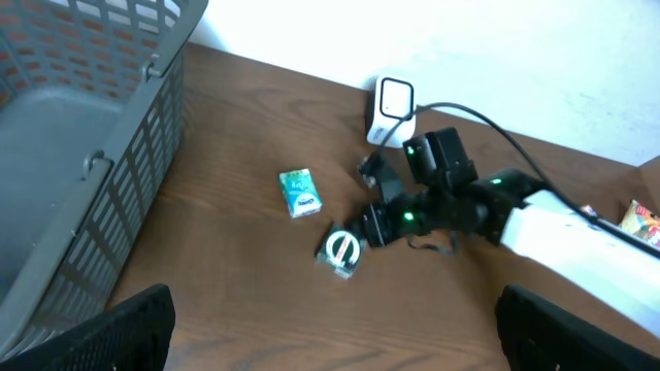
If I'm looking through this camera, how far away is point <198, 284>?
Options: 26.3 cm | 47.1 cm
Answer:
47.1 cm
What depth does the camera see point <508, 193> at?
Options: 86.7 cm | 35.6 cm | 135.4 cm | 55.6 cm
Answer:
35.6 cm
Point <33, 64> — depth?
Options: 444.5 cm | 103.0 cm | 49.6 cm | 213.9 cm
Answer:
49.6 cm
